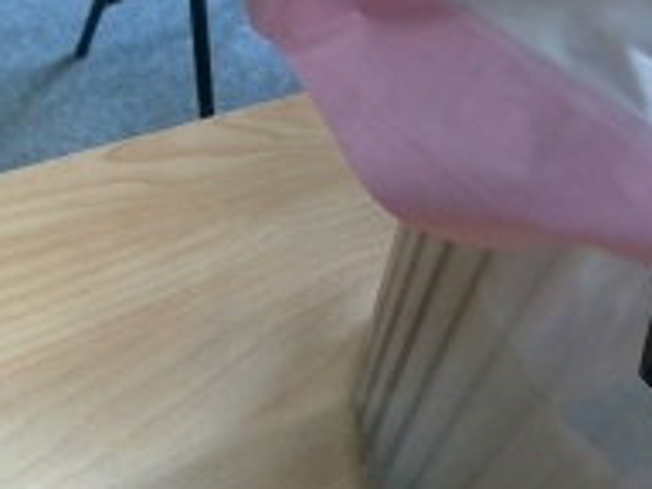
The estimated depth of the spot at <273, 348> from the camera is 276 millimetres.
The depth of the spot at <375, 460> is 248 millimetres.
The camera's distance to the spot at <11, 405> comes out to 242 millimetres.
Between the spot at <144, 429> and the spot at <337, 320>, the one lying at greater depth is the spot at <337, 320>.
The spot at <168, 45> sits 1308 millimetres from the camera.
